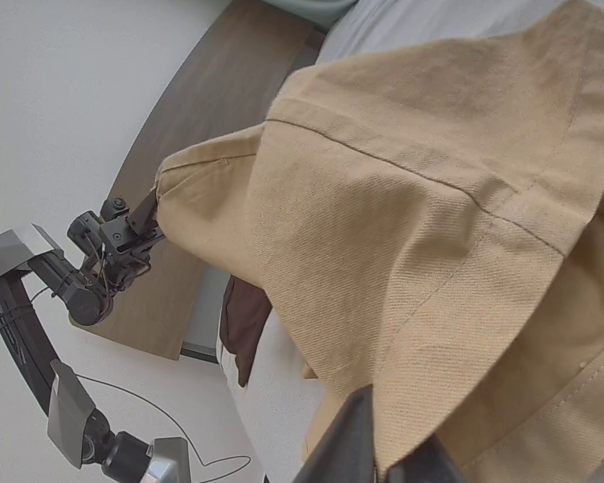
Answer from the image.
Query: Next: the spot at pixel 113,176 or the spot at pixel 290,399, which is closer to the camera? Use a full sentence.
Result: In this photo, of the spot at pixel 113,176 and the spot at pixel 290,399, the one closer to the camera is the spot at pixel 290,399.
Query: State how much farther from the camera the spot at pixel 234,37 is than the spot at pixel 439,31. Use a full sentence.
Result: The camera's distance to the spot at pixel 234,37 is greater than its distance to the spot at pixel 439,31 by 853 mm.
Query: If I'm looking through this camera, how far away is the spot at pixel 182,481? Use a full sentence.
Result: The spot at pixel 182,481 appears at a camera distance of 367 mm.
